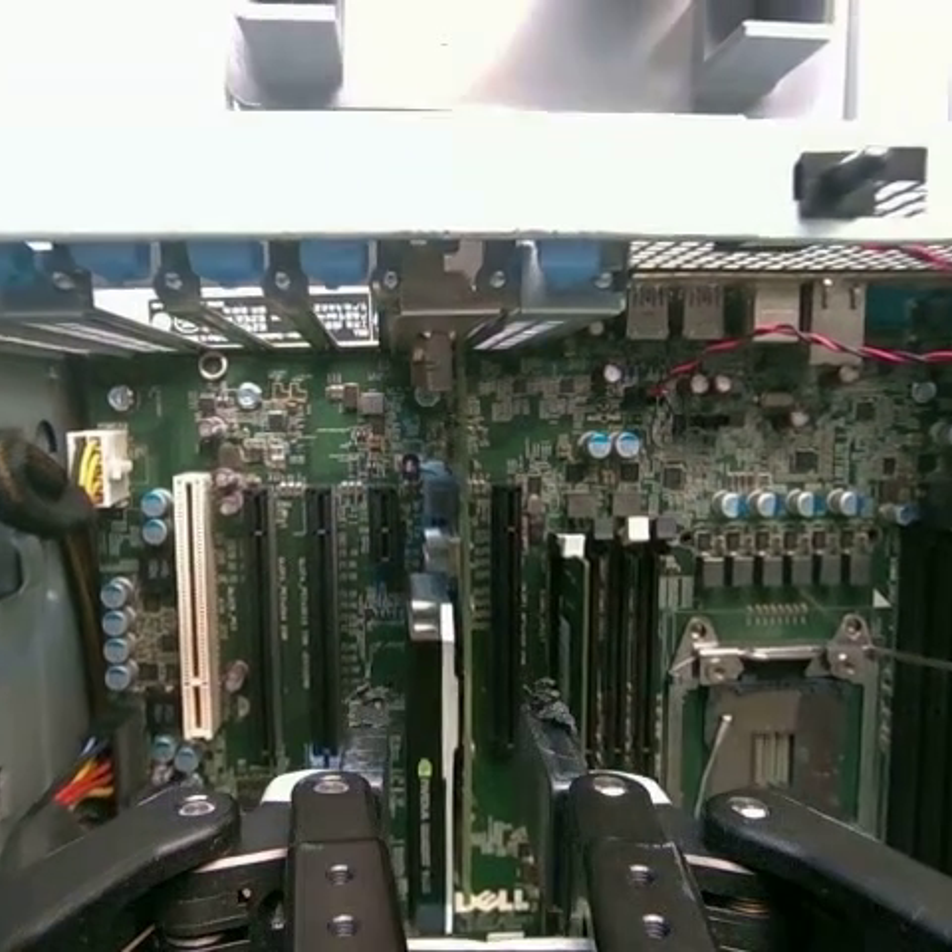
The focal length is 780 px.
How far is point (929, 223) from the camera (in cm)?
11.1
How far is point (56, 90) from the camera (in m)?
0.26
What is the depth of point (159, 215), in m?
0.11
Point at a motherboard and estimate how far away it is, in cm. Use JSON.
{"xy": [633, 524], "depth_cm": 24.8}
